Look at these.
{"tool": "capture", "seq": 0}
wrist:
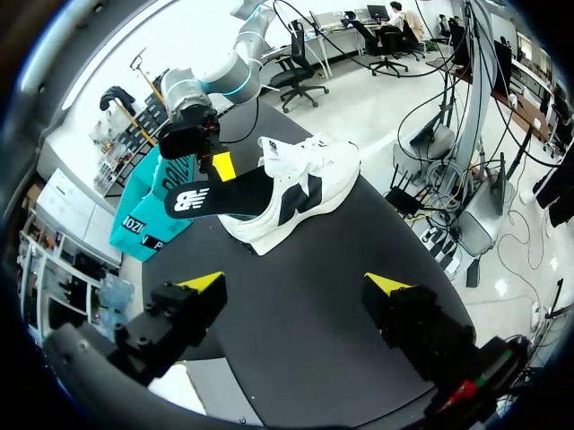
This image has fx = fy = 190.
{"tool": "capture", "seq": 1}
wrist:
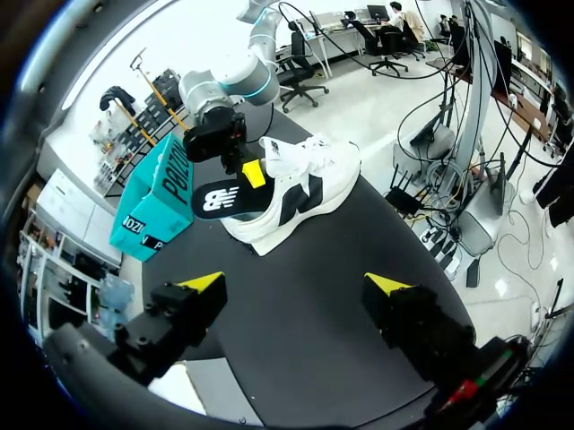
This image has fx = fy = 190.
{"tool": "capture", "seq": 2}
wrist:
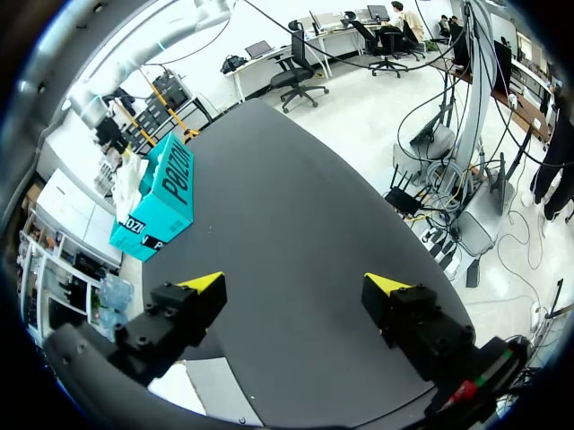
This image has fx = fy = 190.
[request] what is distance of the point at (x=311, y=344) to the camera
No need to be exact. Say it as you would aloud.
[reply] twenty-four centimetres
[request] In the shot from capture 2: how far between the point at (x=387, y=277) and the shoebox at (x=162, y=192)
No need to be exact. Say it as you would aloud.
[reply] fifty-two centimetres
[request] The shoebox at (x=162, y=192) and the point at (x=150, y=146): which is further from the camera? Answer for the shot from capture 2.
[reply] the point at (x=150, y=146)
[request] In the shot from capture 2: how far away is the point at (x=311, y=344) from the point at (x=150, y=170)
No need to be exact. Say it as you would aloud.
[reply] eighty-eight centimetres
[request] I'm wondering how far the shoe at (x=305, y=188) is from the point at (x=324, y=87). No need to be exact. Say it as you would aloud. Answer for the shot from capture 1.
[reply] two hundred forty centimetres
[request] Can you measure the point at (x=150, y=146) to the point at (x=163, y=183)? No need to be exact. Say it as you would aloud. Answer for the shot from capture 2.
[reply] three hundred twenty-seven centimetres
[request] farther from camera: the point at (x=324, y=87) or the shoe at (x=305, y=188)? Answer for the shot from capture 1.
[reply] the point at (x=324, y=87)
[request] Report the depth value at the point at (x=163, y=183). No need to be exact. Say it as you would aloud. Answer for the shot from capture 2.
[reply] forty-two centimetres
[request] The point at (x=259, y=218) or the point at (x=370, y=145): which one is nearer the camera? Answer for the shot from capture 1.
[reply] the point at (x=259, y=218)
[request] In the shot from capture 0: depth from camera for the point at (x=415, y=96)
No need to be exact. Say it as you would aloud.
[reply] one hundred fifty-six centimetres
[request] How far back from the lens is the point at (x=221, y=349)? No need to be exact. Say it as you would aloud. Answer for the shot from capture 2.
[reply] twenty-seven centimetres
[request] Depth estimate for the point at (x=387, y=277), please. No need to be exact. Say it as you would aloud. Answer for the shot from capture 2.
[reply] twenty-five centimetres
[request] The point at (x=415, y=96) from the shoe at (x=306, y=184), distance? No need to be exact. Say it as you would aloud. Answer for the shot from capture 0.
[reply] two hundred thirty-one centimetres
